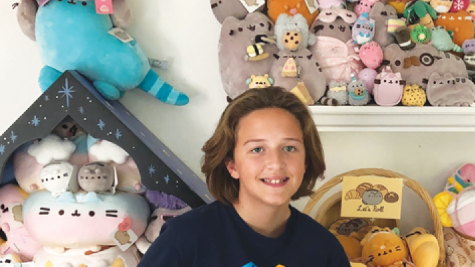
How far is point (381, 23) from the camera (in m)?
1.625
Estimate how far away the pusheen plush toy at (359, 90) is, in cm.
156.8
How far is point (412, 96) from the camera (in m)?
1.595
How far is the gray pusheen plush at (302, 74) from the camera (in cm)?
155.3
